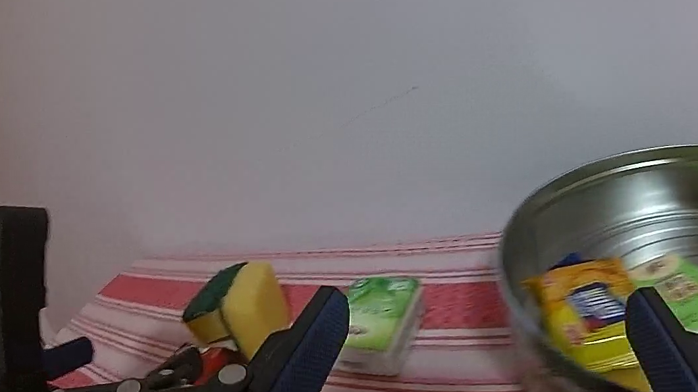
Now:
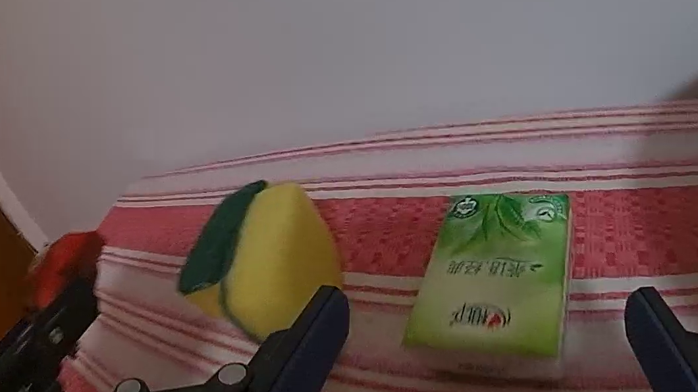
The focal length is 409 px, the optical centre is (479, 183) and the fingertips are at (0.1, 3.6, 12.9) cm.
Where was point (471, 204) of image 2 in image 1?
[362, 282]
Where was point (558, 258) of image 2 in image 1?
[402, 307]
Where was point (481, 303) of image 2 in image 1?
[356, 324]
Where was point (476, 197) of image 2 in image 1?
[365, 279]
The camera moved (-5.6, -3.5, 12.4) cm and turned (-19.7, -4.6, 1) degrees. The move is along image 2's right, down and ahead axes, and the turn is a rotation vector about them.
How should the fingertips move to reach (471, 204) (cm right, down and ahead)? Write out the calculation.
In image 1: (362, 282)
Lens distortion: too large to triangulate
Estimated depth ≈ 16.4 cm
Right of the camera = (x - centre x) × depth / focal length = (471 - 479) × 16.4 / 409 = -0.3 cm
Down from the camera = (y - centre y) × depth / focal length = (204 - 183) × 16.4 / 409 = 0.8 cm
Offset = (right, down, depth) - fingertips = (-0.3, 0.8, 16.4) - (0.1, 3.6, 12.9) = (-0.4, -2.8, 3.5) cm
Between the fingers? no
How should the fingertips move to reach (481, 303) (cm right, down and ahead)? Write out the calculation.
In image 1: (356, 324)
Lens distortion: too large to triangulate
Estimated depth ≈ 13.0 cm
Right of the camera = (x - centre x) × depth / focal length = (481 - 479) × 13.0 / 409 = 0.1 cm
Down from the camera = (y - centre y) × depth / focal length = (303 - 183) × 13.0 / 409 = 3.8 cm
Offset = (right, down, depth) - fingertips = (0.1, 3.8, 13.0) - (0.1, 3.6, 12.9) = (0.0, 0.2, 0.1) cm
Between the fingers? yes
